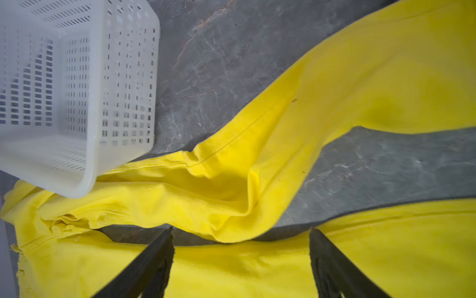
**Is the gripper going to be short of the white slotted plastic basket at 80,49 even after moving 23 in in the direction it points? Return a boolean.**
false

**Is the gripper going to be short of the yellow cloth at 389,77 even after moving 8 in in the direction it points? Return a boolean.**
false

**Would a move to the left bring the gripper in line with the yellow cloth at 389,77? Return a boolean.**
false

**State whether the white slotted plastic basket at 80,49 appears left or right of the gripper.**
left

